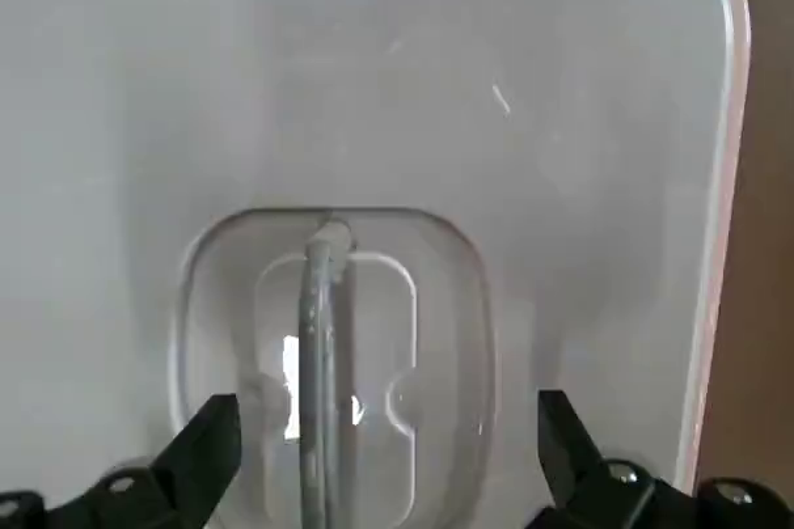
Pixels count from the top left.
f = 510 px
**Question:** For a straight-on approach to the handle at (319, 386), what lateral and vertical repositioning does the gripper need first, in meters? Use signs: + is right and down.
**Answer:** (-0.023, -0.001)

